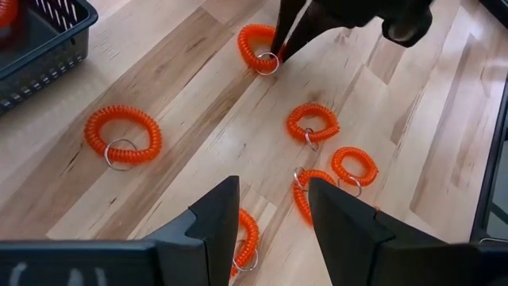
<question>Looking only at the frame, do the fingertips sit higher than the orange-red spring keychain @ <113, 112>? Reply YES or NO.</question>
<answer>NO.</answer>
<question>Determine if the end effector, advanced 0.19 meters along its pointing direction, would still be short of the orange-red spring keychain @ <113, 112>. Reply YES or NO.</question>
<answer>NO</answer>
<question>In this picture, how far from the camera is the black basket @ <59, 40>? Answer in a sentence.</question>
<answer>The range from the camera to the black basket @ <59, 40> is 0.16 meters.</answer>
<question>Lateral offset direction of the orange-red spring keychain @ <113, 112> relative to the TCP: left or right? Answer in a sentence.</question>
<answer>Compared with the jaws, the orange-red spring keychain @ <113, 112> is off to the left.</answer>
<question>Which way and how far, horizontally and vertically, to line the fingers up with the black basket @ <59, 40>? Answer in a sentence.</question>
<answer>The alignment correction needed for the black basket @ <59, 40> in the gripper's frame is 0.13 meters to the left and 0.06 meters up.</answer>
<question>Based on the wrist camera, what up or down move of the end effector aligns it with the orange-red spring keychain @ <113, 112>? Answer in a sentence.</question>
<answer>The up/down offset of the orange-red spring keychain @ <113, 112> from the tool axis, in the gripper frame, is 0.01 meters up.</answer>
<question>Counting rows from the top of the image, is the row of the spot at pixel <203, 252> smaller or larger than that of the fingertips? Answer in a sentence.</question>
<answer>The row number is larger for the spot at pixel <203, 252>.</answer>
